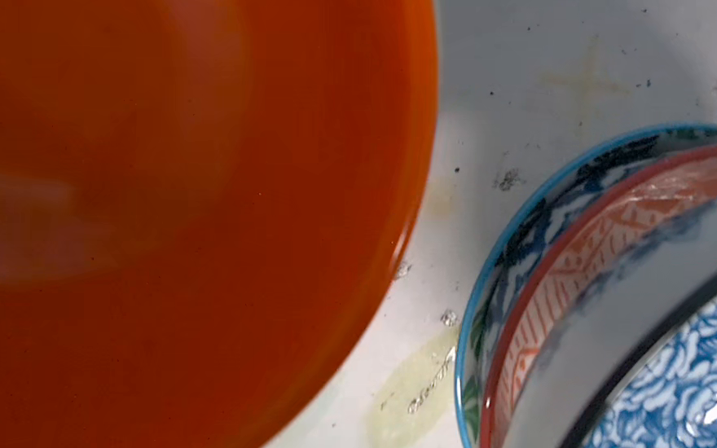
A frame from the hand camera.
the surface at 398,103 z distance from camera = 6.9 cm
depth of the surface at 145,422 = 9.0 cm
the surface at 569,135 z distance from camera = 17.8 cm
